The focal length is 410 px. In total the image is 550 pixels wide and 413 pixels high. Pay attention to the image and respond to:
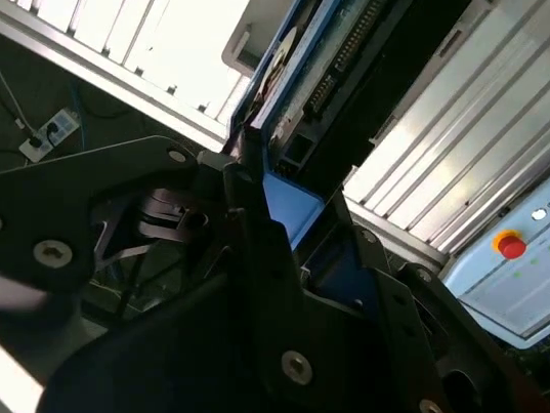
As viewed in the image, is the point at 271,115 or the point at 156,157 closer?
the point at 156,157

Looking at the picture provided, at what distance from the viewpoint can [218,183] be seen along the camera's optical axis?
0.115 m

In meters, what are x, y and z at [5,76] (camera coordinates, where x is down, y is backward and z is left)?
(-0.412, -1.229, 0.853)

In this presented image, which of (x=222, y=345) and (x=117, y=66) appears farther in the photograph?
(x=117, y=66)

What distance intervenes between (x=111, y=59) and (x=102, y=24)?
37 millimetres

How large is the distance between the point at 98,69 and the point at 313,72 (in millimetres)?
388

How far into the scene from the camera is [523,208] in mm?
507

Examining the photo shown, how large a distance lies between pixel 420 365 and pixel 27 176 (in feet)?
0.277

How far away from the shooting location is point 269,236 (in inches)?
3.60

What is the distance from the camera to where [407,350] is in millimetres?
81

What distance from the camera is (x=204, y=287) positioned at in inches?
3.14

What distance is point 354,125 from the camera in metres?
0.123

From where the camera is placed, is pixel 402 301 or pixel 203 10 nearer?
pixel 402 301

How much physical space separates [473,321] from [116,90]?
444 millimetres

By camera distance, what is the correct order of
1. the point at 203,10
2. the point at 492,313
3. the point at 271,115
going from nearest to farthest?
the point at 271,115
the point at 203,10
the point at 492,313

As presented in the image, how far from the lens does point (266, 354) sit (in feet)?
0.210

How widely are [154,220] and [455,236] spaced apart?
1.802ft

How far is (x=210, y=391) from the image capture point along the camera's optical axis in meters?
0.062

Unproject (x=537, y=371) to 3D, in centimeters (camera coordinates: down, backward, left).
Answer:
(73.8, -187.2, -117.3)

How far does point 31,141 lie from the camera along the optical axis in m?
1.324

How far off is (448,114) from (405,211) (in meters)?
0.138

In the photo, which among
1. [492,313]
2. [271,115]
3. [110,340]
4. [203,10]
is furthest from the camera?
[492,313]

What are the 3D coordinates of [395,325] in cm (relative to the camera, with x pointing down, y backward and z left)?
(2.5, -8.6, -2.5)
